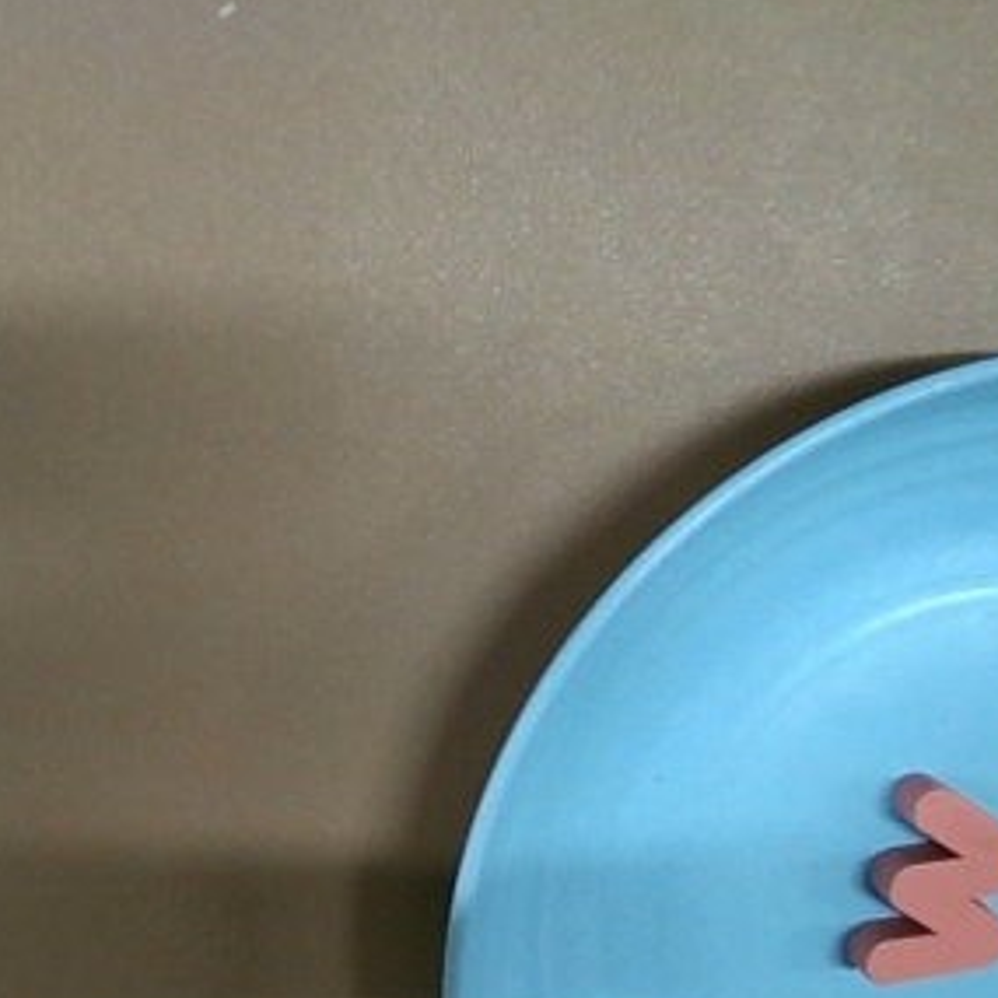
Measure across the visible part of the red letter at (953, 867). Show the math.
Real size ≈ 3.2 cm
Edge pixels: (919, 980), (973, 802)
Apparent size = √((973 - 919)² + (980 - 802)²) = 186 px
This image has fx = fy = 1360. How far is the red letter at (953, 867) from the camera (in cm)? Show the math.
Distance from the camera = focal length × real size / apparent size = 1360 × 3.2 / 186 = 23.4 cm
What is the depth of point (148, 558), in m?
0.214
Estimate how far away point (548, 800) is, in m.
0.213
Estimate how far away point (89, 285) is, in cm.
20.4
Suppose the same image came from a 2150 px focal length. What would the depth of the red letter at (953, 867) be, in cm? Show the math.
Distance from the camera = focal length × real size / apparent size = 2150 × 3.2 / 186 = 37.0 cm
